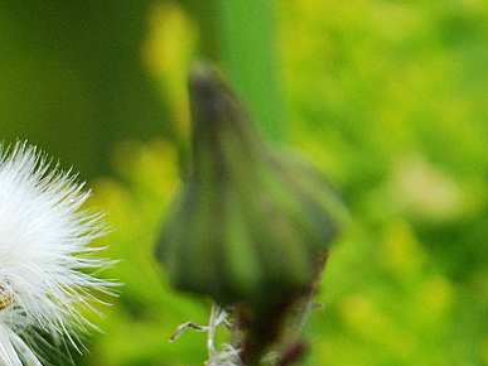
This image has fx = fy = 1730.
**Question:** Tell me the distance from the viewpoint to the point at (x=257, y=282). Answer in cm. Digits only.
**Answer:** 8.9

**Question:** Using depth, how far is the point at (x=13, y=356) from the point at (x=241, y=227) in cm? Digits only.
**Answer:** 2.9

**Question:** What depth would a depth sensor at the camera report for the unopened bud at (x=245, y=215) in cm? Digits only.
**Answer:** 9.0

